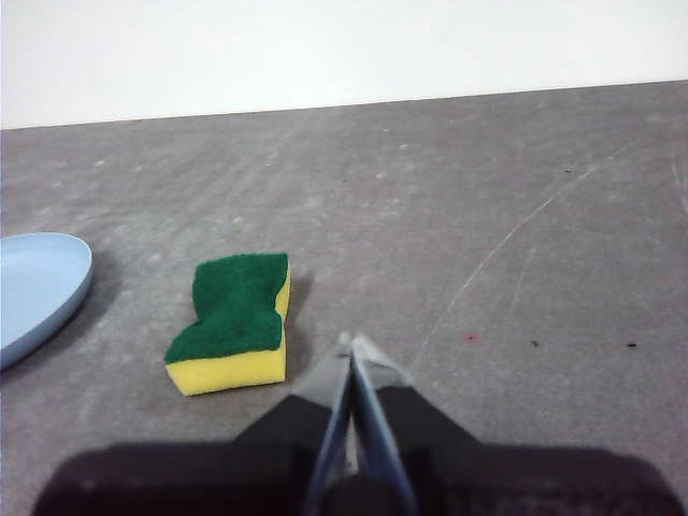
(1) I wonder if the spot at pixel x=430, y=235 is further away from the camera than the spot at pixel x=424, y=324.
Solution: Yep.
(2) Find the distance between the spot at pixel x=135, y=367 and the spot at pixel x=165, y=313. Reply in plain English.
Solution: The distance separating the spot at pixel x=135, y=367 and the spot at pixel x=165, y=313 is roughly 5.5 cm.
(3) Would you say the spot at pixel x=549, y=29 is behind the spot at pixel x=165, y=313, depth-wise, from the camera's view?
Solution: Yep.
(4) How far does the spot at pixel x=270, y=350 lie from the point of view of this shot? Reply in plain English.
Solution: The estimated depth of the spot at pixel x=270, y=350 from the camera is 27.5 cm.
(5) Next: the spot at pixel x=491, y=401 or the spot at pixel x=135, y=367, which is closer to the camera? Reply in plain English.
Solution: Between the spot at pixel x=491, y=401 and the spot at pixel x=135, y=367, the one closer to the camera is the spot at pixel x=491, y=401.
